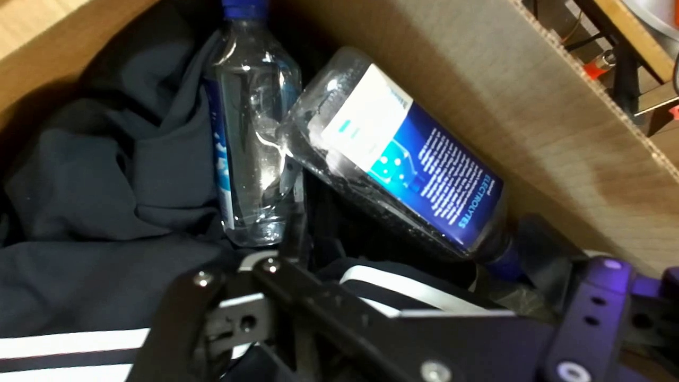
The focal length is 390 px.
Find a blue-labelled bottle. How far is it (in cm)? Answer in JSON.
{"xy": [364, 138], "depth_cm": 19.5}
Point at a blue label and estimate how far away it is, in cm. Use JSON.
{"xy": [432, 174], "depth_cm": 20.6}
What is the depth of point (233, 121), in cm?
25.4
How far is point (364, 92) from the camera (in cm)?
19.6
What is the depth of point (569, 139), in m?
0.167
